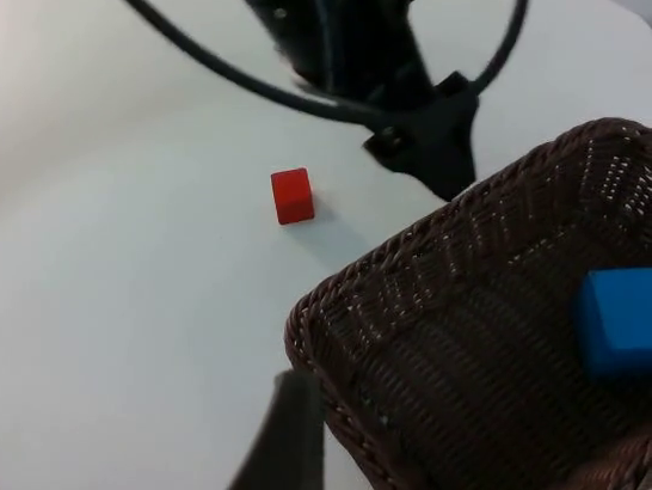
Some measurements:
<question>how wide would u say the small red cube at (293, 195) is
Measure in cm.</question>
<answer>2.9 centimetres</answer>
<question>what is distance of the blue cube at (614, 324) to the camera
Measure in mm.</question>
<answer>422 millimetres</answer>
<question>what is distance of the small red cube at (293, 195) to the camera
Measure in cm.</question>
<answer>54.2 centimetres</answer>
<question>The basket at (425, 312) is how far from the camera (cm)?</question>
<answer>49.5 centimetres</answer>
